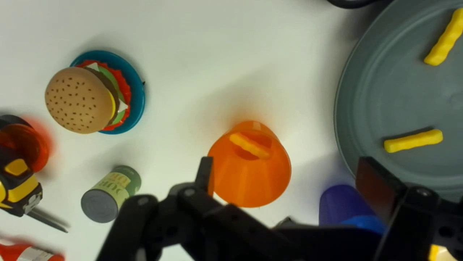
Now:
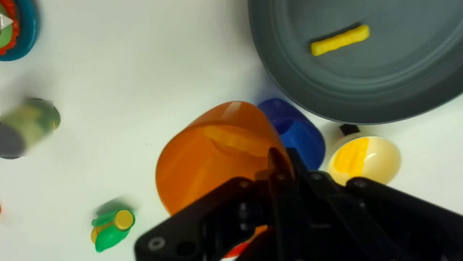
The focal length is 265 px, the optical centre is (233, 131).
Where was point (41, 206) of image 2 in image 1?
out of view
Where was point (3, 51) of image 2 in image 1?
[111, 128]
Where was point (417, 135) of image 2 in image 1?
out of view
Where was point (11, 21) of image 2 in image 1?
[126, 106]
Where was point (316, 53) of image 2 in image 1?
[389, 150]
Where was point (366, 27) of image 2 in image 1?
[439, 132]
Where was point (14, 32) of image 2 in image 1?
[125, 114]
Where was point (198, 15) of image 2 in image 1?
[281, 109]
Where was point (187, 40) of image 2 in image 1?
[268, 128]
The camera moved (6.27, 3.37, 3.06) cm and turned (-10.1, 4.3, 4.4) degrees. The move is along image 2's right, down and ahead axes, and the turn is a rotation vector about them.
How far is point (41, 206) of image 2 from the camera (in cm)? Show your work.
Match in image 1: out of view, so can't triangulate
Depth by eye ≈ 38.9 cm
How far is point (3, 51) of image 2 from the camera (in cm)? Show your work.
Match in image 1: (111, 128)
Lens distortion: small
With the camera's turn undone = (111, 128) rotated by (10.1, -4.3, -4.4) degrees = (82, 90)
Shift in x = 82 − 3 = 79 px
Pixels from centre = 82 − 233 = -151 px
Depth = (focal length × move right − pixels from centre × move ahead) / shift = (265 × 6.27 − (-151) × 3.06) / 79 = (1661.55 − (-462.06)) / 79 = 2123.61 / 79 = 26.9 cm
